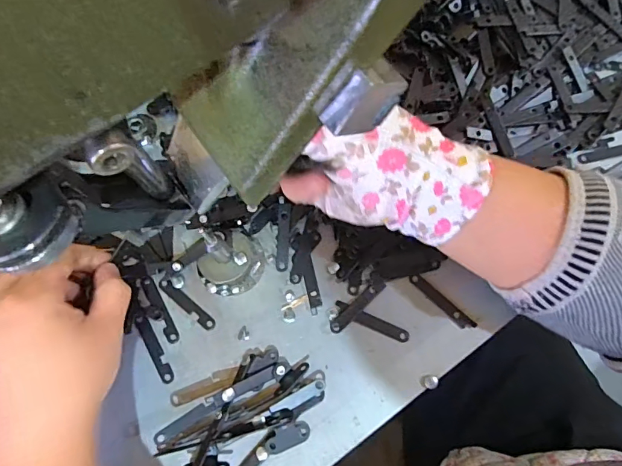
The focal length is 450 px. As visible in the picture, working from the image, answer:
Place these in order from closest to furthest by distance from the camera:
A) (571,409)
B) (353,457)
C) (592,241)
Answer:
(592,241), (571,409), (353,457)

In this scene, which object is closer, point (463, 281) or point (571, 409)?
point (463, 281)

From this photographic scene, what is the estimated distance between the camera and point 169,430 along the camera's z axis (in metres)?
0.271

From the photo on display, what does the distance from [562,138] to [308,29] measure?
285 millimetres

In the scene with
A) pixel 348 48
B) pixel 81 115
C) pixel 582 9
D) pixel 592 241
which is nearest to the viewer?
pixel 81 115

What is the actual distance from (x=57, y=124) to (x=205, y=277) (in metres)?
0.241

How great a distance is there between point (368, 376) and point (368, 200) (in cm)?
12.6

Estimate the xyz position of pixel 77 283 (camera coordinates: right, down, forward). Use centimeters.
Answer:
(-15.8, 3.4, 30.3)

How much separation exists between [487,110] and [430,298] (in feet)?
0.487

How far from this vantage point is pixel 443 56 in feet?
1.140

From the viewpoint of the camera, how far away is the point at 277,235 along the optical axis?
1.071 ft

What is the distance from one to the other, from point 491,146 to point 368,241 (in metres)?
0.118

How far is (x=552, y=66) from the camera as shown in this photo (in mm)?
352

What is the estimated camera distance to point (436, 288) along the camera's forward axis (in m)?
0.315

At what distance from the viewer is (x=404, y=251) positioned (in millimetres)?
319

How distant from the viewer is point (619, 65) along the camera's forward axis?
360 millimetres

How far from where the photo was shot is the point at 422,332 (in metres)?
0.308

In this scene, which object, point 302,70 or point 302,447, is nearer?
point 302,70

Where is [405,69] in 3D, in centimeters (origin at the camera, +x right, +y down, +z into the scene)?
(7.3, -12.6, 34.7)

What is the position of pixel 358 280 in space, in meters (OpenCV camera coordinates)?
(0.034, 0.034, 0.317)

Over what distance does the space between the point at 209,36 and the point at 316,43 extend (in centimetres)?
4.0

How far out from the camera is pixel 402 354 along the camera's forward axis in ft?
0.997

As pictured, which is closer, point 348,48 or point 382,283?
point 348,48
